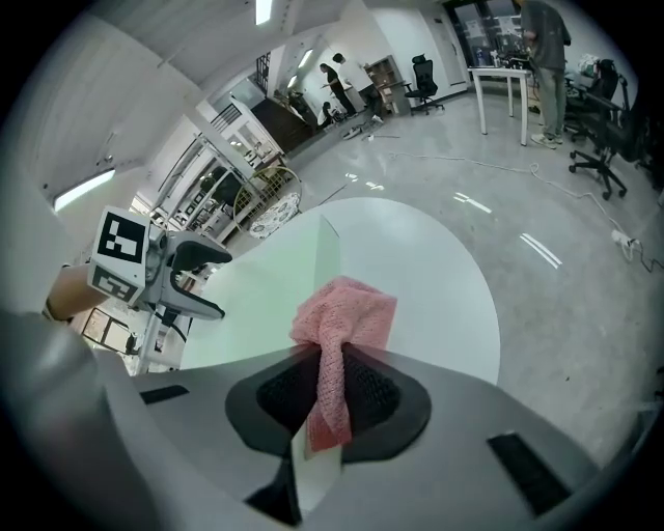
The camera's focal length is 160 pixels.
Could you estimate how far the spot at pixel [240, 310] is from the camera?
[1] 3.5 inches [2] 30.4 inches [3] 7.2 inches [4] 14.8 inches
[3]
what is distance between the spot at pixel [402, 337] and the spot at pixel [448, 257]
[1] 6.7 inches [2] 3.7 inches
[2]
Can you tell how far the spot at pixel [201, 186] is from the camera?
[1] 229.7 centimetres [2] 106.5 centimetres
[1]
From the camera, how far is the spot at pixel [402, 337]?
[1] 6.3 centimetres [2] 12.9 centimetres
[2]
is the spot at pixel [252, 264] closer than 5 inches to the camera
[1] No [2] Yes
[1]
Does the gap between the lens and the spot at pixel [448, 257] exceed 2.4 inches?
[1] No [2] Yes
[2]
